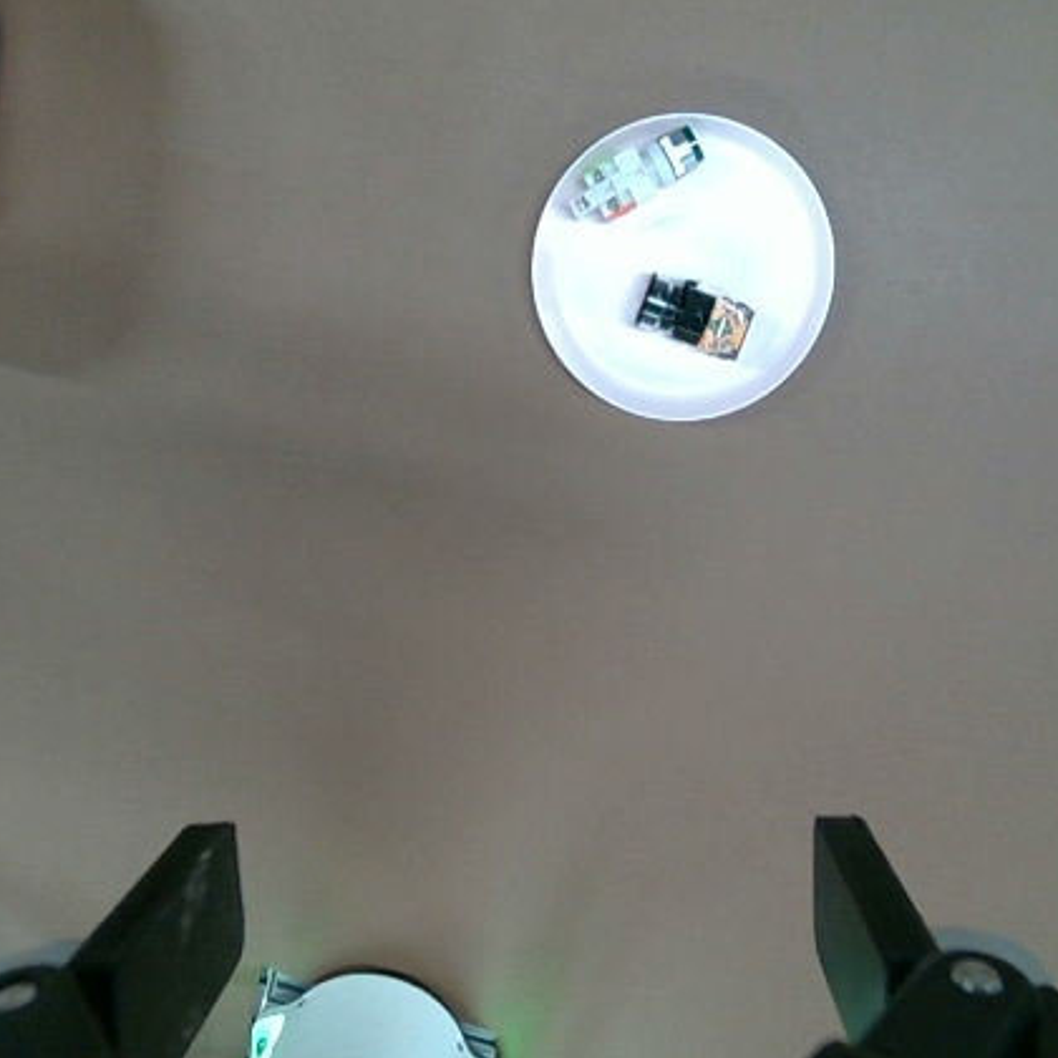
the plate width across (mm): 184
